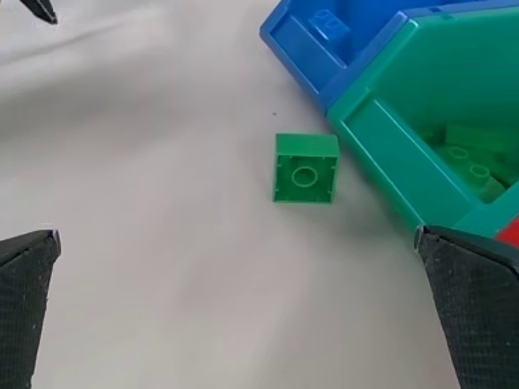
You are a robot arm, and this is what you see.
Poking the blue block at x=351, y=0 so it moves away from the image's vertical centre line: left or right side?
left

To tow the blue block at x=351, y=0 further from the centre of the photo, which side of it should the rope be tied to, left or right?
right

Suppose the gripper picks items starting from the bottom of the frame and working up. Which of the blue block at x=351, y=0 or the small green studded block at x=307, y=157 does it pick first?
the small green studded block

